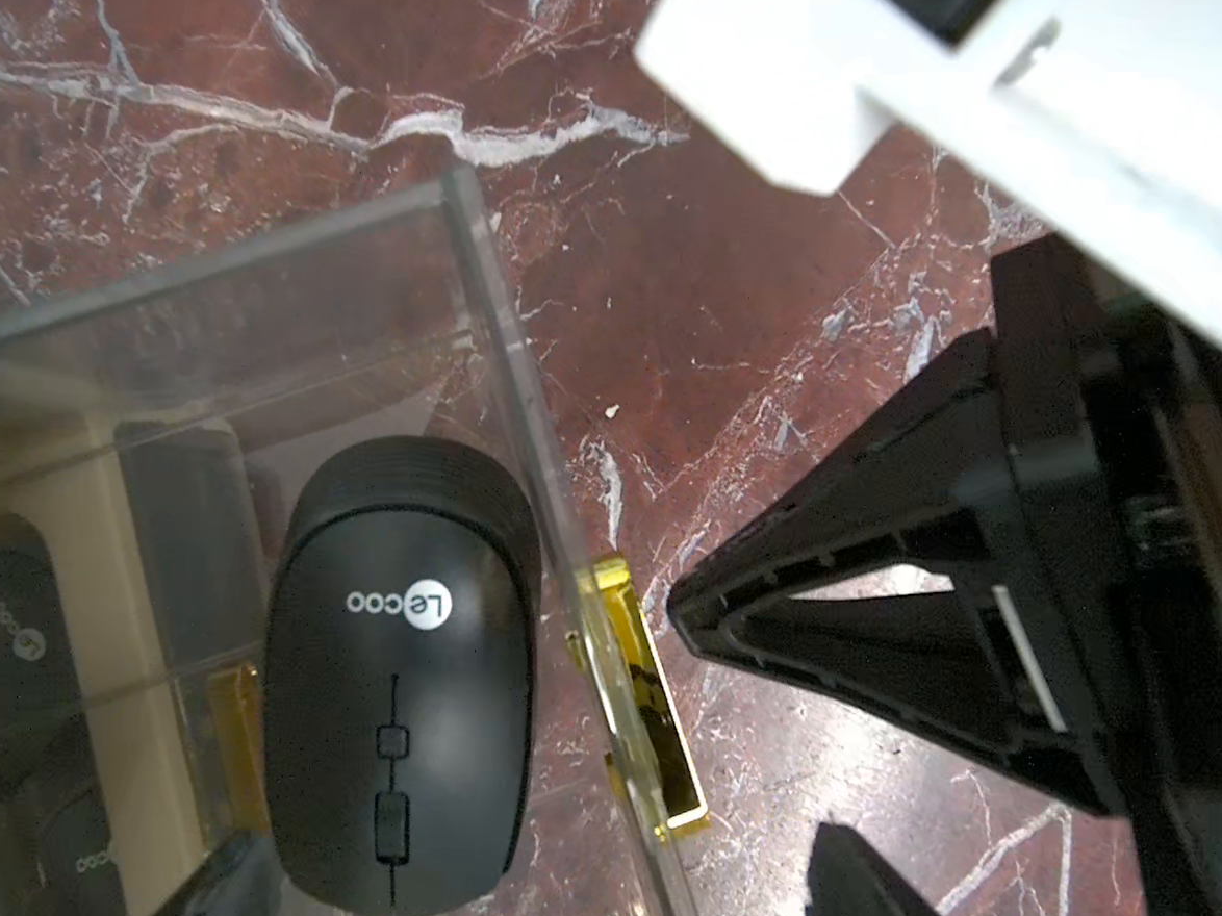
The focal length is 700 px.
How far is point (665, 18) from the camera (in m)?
0.081
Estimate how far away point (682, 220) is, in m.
0.260
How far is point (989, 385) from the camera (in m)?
0.108
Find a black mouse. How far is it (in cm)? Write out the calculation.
Position in the image: (399, 638)
Edge pixels: (263, 671), (533, 685)
Size in the image = sqrt((533 - 263)**2 + (685 - 671)**2) = 270 px
Physical size ~ 5.4 cm
Distance = focal length * physical size / size in the image = 700 * 5.4 / 270 = 14.0 cm
